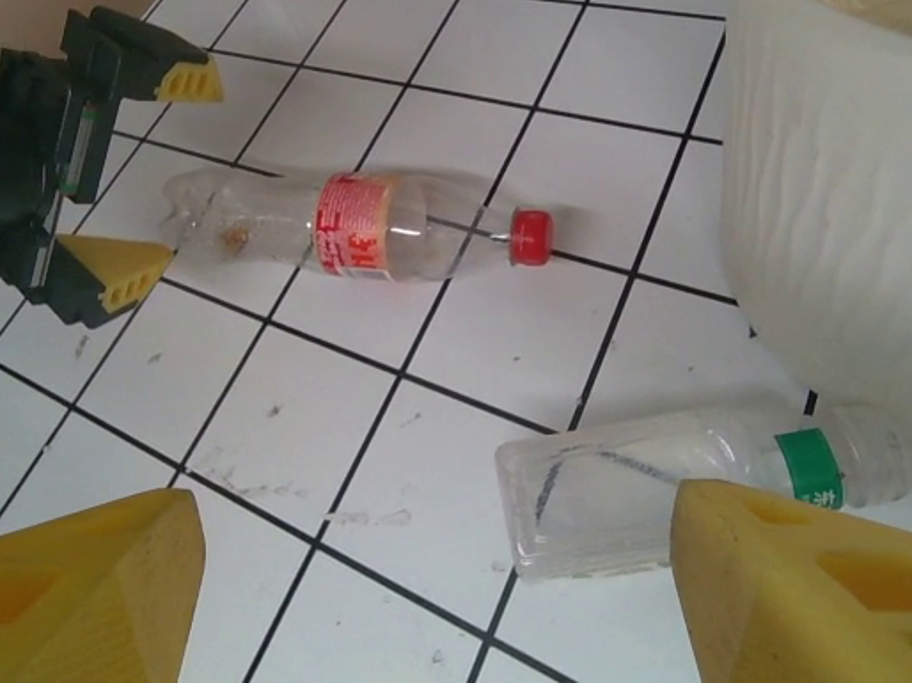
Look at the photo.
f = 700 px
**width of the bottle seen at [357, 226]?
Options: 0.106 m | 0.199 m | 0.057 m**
0.057 m

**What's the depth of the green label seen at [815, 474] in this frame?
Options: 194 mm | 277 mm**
277 mm

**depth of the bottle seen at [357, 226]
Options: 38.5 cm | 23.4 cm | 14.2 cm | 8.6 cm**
38.5 cm

